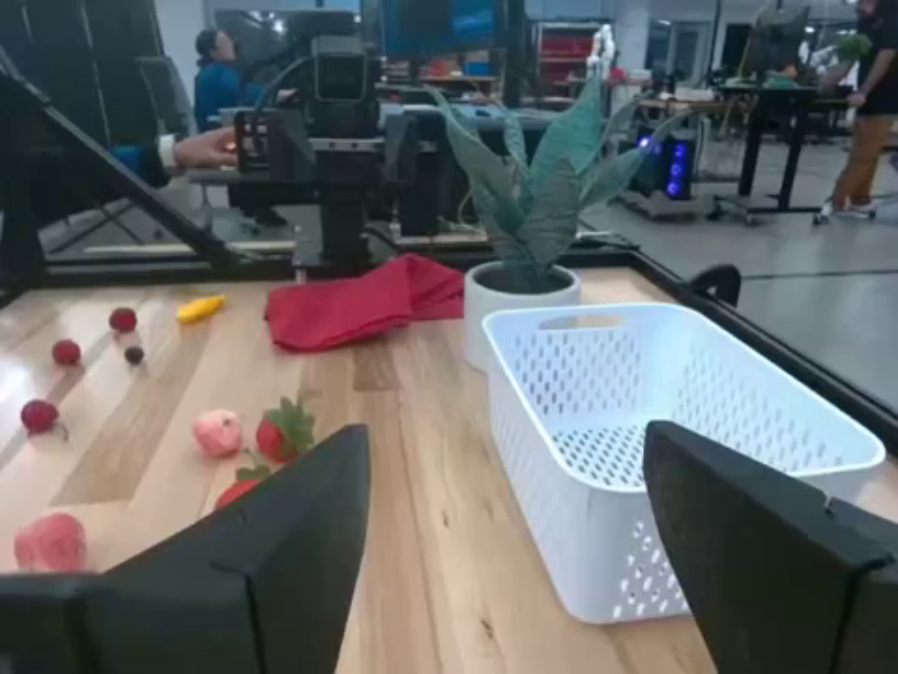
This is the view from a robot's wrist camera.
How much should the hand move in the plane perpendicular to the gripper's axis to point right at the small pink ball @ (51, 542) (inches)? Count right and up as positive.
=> [-8.1, -5.5]
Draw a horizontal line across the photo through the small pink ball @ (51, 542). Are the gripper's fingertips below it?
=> no
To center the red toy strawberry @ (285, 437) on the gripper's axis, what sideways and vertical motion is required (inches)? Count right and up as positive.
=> [-4.6, -5.5]
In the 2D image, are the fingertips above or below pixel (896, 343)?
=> below
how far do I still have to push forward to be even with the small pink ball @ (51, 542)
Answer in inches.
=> 5.7
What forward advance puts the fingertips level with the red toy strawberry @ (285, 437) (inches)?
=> 9.7
